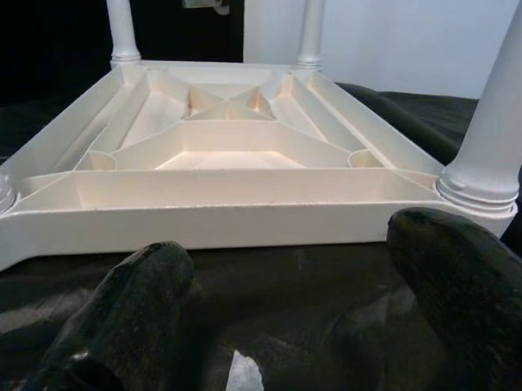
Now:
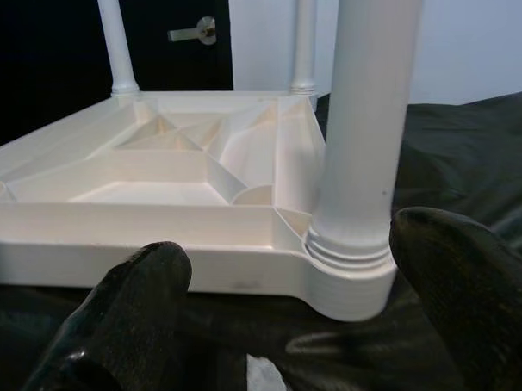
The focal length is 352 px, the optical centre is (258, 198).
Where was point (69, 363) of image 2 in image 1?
on the gripper
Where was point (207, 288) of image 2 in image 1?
hidden
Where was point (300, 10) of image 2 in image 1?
out of view
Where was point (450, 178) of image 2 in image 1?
hidden
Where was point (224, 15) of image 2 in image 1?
out of view
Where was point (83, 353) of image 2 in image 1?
on the gripper
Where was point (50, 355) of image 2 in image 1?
on the gripper
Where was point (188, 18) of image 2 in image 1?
out of view
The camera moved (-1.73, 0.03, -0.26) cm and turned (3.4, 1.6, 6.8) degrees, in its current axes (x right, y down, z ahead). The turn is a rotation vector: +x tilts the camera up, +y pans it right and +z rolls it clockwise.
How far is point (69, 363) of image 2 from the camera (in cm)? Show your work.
Same point in image 1: it moves with the camera, so can't triangulate
Depth ~ 5.7 cm
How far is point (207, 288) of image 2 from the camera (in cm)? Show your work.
Same point in image 1: hidden, so can't triangulate
Depth ~ 21.3 cm
